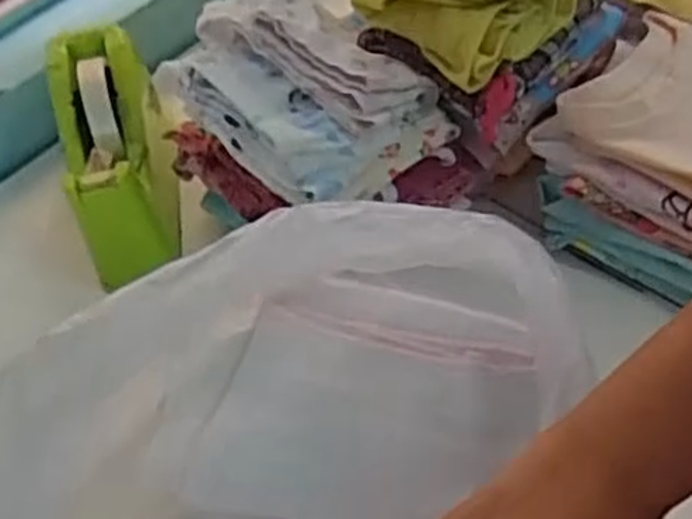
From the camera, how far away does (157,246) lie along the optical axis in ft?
2.368

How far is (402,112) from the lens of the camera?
2.123ft

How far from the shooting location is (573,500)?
1.029 ft

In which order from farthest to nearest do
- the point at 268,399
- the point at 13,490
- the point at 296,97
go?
the point at 296,97 → the point at 268,399 → the point at 13,490

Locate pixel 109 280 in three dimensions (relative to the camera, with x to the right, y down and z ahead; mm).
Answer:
(-178, 16, 735)

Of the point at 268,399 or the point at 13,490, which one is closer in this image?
the point at 13,490

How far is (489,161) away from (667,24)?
0.172m

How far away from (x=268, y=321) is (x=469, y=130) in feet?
0.981

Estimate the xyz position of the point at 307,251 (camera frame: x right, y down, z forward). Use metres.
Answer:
(-0.015, -0.004, 0.404)

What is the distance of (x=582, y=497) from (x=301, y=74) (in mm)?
408

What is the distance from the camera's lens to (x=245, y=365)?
441mm

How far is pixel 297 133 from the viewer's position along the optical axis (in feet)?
2.065

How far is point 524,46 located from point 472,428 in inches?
13.09

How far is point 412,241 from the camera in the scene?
15.78 inches

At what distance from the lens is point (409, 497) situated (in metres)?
0.399

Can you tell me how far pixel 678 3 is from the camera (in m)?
0.700

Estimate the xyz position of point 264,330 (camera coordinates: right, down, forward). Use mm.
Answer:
(-38, 34, 450)

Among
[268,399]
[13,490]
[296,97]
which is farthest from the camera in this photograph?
[296,97]

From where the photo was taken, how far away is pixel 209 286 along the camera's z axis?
1.320 feet

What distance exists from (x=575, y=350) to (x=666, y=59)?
34.4 centimetres

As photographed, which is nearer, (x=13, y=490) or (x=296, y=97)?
(x=13, y=490)

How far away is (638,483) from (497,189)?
1.445 feet
